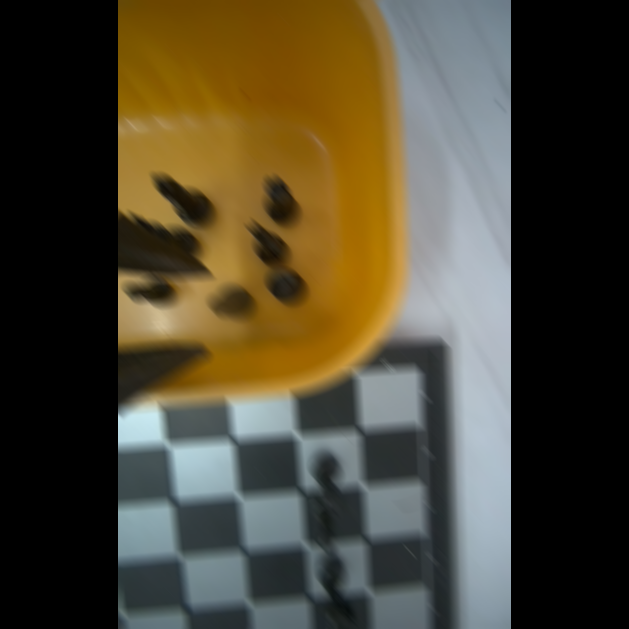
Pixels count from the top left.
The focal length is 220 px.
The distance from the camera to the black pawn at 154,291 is 0.130 metres.
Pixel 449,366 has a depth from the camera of 0.154 metres.
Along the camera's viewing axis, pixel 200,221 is 0.134 metres out.
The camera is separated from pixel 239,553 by 0.135 metres.
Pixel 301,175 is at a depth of 0.139 metres.
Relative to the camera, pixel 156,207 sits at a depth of 0.138 metres.
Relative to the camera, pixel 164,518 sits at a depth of 0.132 metres.
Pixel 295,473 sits 0.133 metres from the camera.
